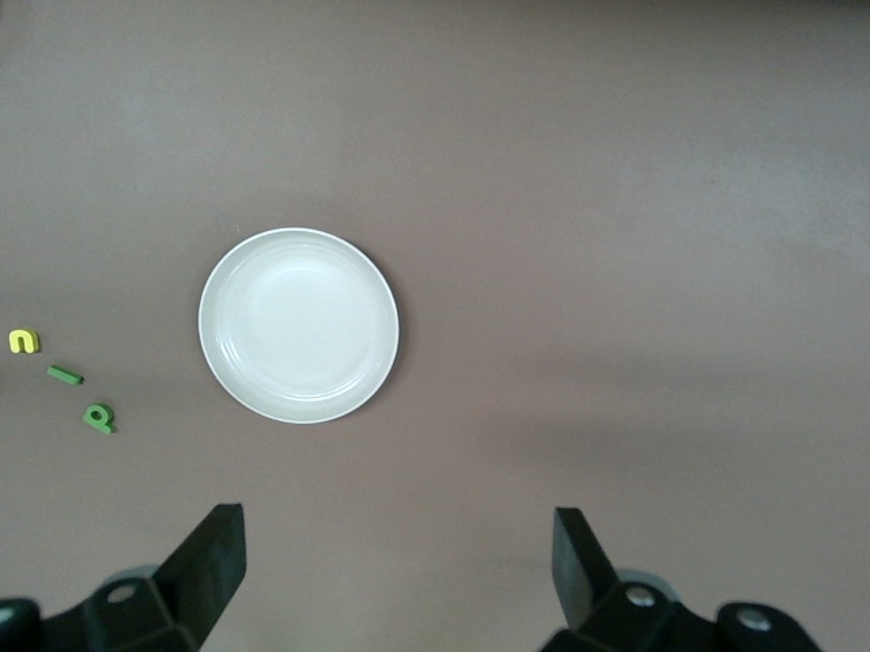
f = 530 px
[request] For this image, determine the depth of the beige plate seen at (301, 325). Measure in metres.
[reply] 0.541
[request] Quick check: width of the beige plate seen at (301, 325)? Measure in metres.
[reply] 0.200
